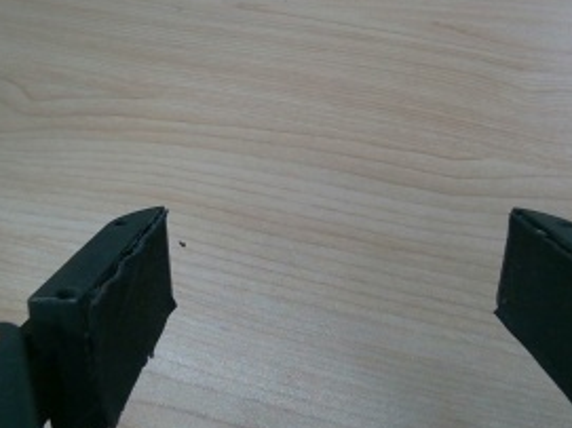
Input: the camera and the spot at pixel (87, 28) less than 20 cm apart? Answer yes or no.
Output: No
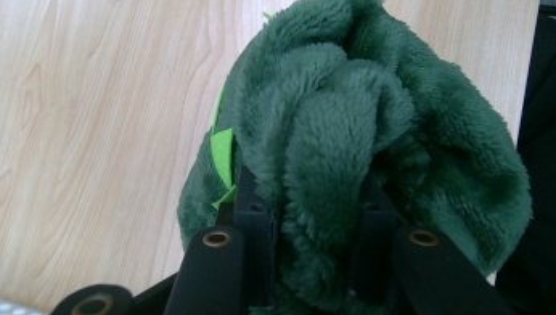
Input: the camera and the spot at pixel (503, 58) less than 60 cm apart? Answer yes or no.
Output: Yes
